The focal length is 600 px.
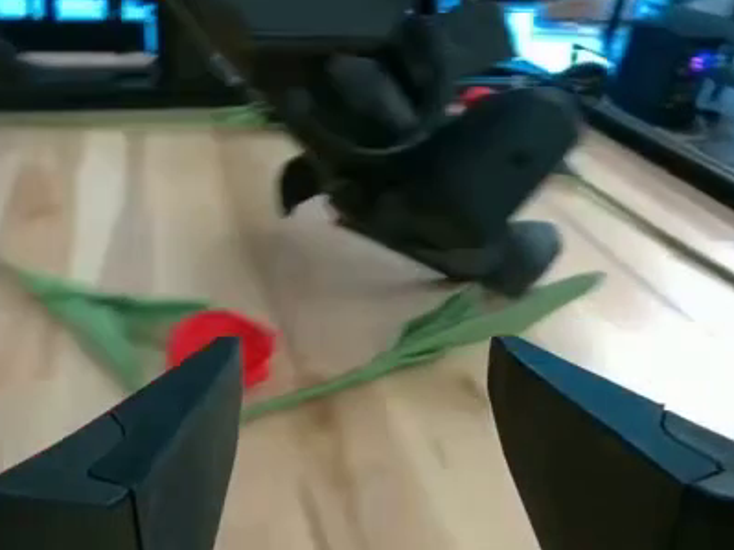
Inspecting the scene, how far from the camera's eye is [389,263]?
0.356 metres

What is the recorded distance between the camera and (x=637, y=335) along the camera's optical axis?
0.325 metres

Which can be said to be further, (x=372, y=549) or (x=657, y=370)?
(x=657, y=370)

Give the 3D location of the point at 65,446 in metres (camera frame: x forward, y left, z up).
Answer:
(0.063, 0.033, -0.019)

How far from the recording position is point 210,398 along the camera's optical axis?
80mm

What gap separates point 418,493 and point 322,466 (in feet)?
0.120

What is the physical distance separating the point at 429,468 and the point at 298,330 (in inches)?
3.81

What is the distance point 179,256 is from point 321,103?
14.7cm

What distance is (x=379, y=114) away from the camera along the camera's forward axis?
0.247m

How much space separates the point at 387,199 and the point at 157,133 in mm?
337

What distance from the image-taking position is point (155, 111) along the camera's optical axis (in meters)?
0.531

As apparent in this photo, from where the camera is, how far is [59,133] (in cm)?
49.1

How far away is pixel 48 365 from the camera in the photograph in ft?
0.831

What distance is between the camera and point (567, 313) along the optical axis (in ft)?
1.102

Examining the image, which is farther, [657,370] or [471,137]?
[657,370]

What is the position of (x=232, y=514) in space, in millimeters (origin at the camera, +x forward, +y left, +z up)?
(204, 47, -82)

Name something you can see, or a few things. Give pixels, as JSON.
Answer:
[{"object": "red tulip", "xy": [252, 339]}]

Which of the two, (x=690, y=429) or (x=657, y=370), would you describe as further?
(x=657, y=370)
